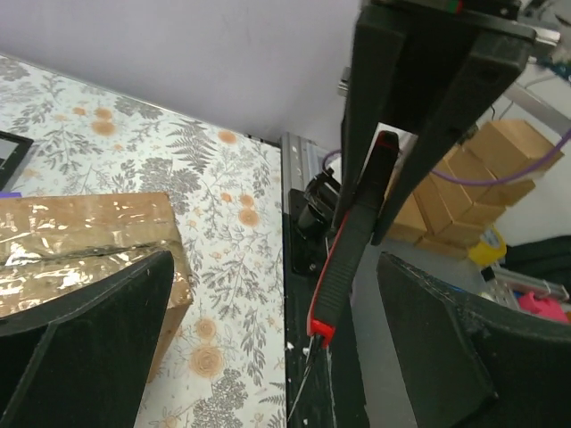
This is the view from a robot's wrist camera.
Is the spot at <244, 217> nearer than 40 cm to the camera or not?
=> No.
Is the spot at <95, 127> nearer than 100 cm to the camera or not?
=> Yes.
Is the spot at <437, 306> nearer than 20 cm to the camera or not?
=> Yes.
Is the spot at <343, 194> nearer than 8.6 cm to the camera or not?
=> No.
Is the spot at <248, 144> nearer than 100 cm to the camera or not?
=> Yes.
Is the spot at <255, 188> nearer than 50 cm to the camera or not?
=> No.
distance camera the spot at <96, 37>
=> 65.4 cm.
